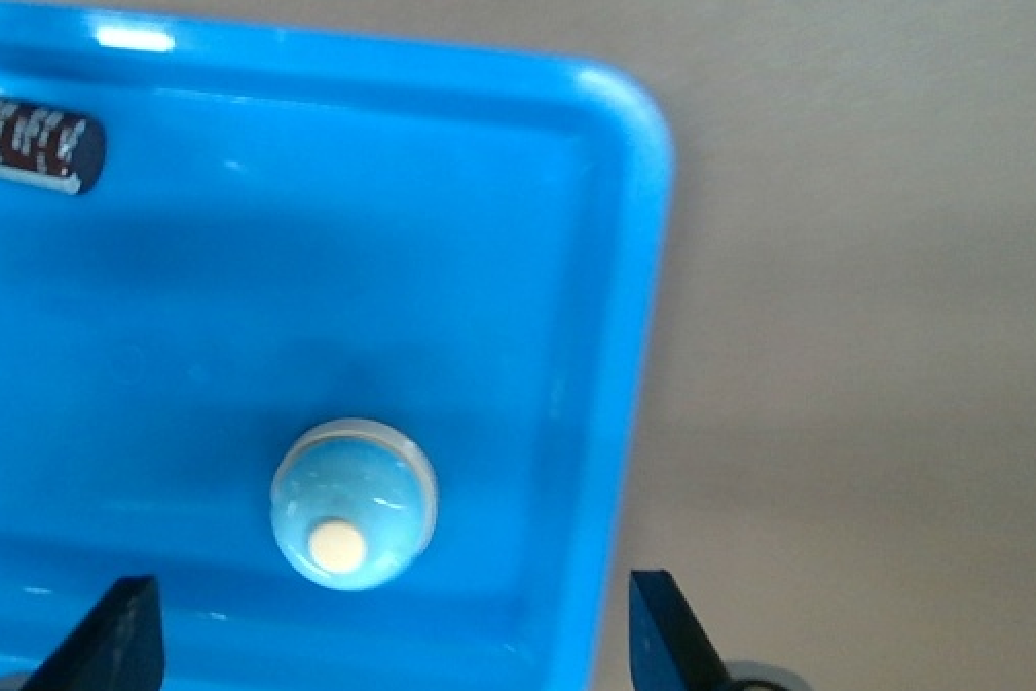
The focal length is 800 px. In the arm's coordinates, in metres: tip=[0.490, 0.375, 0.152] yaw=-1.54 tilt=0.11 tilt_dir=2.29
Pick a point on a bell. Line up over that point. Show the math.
Bell: pixel (354, 500)
Where the gripper would land: (448, 378)
Gap right in the picture ≈ -0.031 m
Gap up in the picture ≈ -0.035 m
Picture right, in the arm's axes = (cos(yaw), sin(yaw)) = (cos(-1.54), sin(-1.54)) = (0.031, -1.000)
Picture up, in the arm's axes = (-sin(yaw), cos(yaw)) = (1.000, 0.031)
Move = gap right × picture right + gap up × picture up = -0.031 × (0.031, -1.000) + (-0.035) × (1.000, 0.031) = (-0.036, 0.030) m
Goal = tip + move = (0.490, 0.375) + (-0.036, 0.030) = (0.454, 0.405) m
Distance to move = √((-0.036)² + 0.030²) = 0.047 m
Lined up before moving (within 0.02 m)? 0.047 ≥ 0.02, so no
